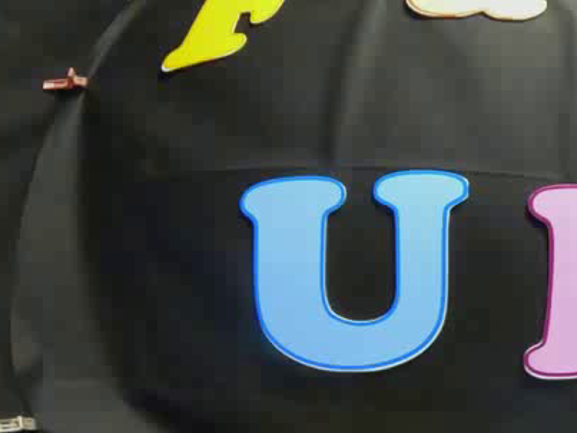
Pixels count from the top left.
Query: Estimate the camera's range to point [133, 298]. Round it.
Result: 31 in.
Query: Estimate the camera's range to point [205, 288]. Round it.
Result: 29 in.
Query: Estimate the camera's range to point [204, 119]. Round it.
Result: 32 in.
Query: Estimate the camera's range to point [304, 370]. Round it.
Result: 26 in.
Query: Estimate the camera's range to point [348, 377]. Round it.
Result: 25 in.
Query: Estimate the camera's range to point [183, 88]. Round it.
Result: 34 in.
